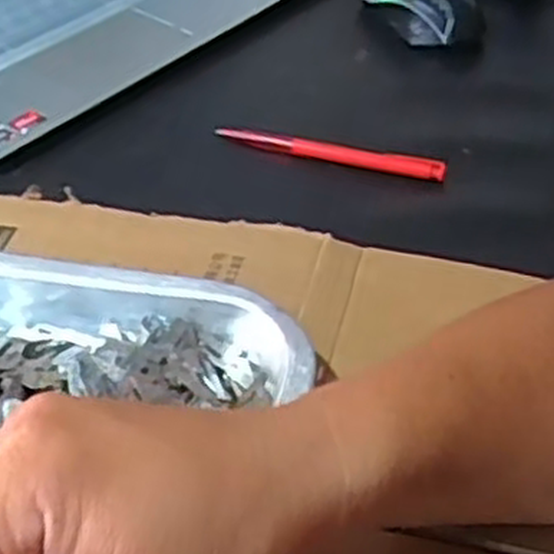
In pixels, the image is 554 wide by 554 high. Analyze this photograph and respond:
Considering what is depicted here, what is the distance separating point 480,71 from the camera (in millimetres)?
600

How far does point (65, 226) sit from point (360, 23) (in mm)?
291

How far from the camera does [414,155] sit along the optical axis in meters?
0.528

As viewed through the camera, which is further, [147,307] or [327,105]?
[327,105]

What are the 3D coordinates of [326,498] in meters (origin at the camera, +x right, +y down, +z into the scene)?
(0.014, 0.062, 0.252)

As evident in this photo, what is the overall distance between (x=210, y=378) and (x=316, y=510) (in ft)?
0.476

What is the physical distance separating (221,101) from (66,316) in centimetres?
21.1

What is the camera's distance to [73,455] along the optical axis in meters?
0.231

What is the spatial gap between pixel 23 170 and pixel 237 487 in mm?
361

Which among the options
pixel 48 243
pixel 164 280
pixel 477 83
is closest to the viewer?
pixel 164 280

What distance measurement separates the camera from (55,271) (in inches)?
16.68

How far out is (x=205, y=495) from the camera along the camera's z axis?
0.770 feet

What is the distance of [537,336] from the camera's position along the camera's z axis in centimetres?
31.9

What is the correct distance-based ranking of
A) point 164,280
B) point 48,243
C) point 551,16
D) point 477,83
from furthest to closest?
point 551,16 → point 477,83 → point 48,243 → point 164,280

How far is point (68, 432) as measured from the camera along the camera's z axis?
0.234 metres

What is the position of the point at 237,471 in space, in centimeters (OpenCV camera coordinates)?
(-1.0, 5.2, 24.1)

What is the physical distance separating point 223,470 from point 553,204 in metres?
0.337

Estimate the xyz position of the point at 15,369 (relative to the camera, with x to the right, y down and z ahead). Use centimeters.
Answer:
(-11.3, 4.0, 39.4)

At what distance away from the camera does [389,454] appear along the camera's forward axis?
0.866ft

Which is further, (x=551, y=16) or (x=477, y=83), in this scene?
(x=551, y=16)

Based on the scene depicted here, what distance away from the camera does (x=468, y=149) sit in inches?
21.40

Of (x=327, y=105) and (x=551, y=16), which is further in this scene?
(x=551, y=16)
